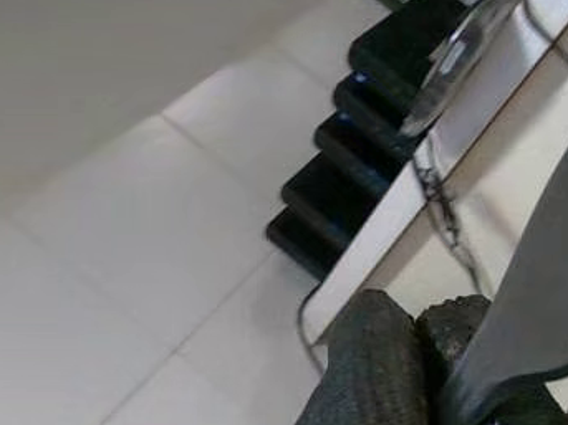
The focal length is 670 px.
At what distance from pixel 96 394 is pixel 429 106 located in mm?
497

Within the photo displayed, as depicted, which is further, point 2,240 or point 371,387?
point 2,240

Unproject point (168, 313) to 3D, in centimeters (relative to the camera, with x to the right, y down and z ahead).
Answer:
(-14.0, 12.4, 82.1)

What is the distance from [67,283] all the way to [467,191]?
0.49 meters

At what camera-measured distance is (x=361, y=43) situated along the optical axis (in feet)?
2.02

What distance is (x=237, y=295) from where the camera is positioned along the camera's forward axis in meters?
0.85

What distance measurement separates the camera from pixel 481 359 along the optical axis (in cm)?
6.7

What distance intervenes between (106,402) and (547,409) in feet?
2.44

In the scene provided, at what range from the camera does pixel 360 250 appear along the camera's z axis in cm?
70.1

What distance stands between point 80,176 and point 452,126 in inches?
21.07

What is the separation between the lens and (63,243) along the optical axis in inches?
33.09

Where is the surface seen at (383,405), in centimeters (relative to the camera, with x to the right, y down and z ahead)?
(1.0, 1.9, 6.4)

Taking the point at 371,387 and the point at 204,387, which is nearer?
the point at 371,387

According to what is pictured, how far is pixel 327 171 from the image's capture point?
2.530 ft

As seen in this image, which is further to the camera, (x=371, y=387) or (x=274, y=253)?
(x=274, y=253)

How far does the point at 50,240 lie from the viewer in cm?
83.9

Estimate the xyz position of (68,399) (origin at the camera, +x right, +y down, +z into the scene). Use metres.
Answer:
(-0.234, 0.205, 0.740)

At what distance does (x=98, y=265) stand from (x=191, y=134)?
0.767ft

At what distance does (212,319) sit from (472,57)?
0.50 metres

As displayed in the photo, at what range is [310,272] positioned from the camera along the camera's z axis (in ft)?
2.72

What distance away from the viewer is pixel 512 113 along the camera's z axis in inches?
20.29
